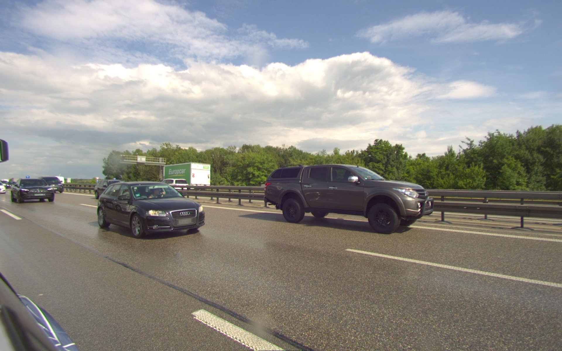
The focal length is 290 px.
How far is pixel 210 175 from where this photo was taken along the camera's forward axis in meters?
31.6

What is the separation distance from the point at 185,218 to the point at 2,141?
7.10 m

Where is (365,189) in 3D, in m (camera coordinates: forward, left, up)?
(7.82, -2.38, -0.38)

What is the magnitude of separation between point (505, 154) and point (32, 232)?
55.9 metres

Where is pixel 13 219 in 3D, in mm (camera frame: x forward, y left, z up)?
(11138, 10031, -1681)

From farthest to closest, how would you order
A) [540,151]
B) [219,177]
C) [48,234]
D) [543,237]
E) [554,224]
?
[540,151] → [219,177] → [554,224] → [48,234] → [543,237]

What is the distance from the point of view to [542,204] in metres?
7.65

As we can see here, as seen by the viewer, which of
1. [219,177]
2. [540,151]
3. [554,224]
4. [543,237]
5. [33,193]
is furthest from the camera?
[540,151]

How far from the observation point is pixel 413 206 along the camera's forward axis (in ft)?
25.8

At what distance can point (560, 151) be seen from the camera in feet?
140

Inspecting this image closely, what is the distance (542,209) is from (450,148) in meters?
54.8

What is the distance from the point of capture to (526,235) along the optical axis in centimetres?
691

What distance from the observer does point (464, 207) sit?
349 inches

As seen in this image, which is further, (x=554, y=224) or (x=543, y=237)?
(x=554, y=224)

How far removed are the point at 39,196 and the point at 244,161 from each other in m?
45.5

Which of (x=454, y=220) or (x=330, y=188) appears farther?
(x=454, y=220)

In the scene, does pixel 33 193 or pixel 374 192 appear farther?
pixel 33 193

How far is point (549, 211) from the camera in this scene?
7.58 metres

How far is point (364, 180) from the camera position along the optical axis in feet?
26.3

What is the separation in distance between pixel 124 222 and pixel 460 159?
5938cm

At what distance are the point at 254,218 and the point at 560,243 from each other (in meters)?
8.17

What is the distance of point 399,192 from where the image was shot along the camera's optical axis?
7566mm

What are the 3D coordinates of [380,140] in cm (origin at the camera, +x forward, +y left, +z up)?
(6198, -2203, 705)
